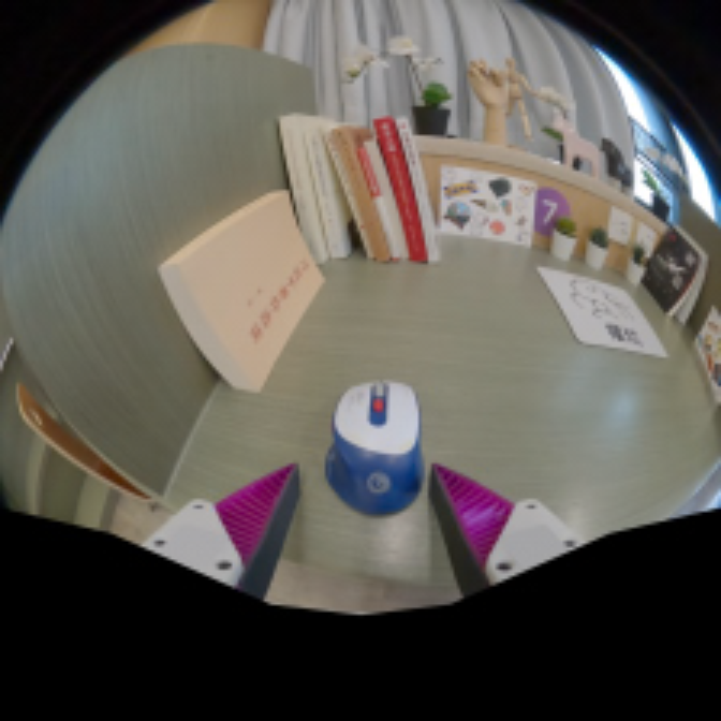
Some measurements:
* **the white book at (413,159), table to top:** 227 millimeters.
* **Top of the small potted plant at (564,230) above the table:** 83 millimeters.
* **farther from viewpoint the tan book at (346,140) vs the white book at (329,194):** The white book.
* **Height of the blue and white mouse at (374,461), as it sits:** 42 millimeters.
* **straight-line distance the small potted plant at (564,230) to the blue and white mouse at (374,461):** 591 millimeters.
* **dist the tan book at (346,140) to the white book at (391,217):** 141 millimeters.
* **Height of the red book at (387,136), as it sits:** 227 millimeters.
